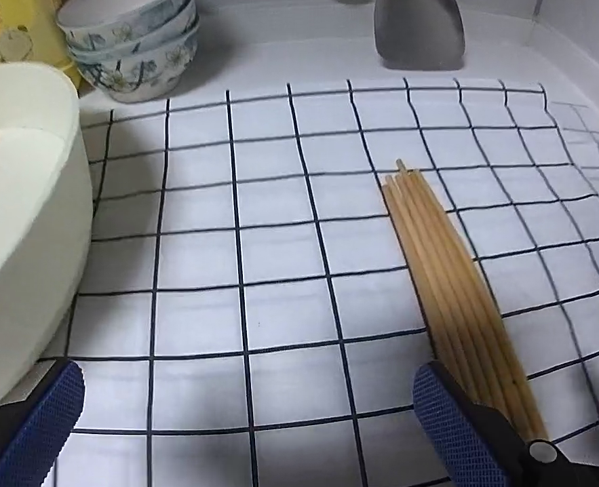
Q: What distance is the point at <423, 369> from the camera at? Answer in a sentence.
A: Looking through the camera, the point at <423, 369> is about 10.9 centimetres away.
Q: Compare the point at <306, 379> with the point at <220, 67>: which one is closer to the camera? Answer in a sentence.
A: Measured from the camera, the closer of the point at <306, 379> and the point at <220, 67> is the point at <306, 379>.
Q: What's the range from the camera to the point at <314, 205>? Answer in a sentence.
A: Judging by eye, the point at <314, 205> is 25.7 centimetres from the camera.
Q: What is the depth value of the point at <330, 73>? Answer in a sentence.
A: The estimated depth of the point at <330, 73> from the camera is 36.6 centimetres.
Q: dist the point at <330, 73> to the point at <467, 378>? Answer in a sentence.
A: distance from the point at <330, 73> to the point at <467, 378> is roughly 29.0 centimetres
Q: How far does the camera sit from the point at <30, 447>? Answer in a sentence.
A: The point at <30, 447> lies at roughly 6.8 centimetres from the camera.
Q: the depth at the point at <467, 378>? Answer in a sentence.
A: The z-distance from the camera to the point at <467, 378> is 19.0 centimetres.
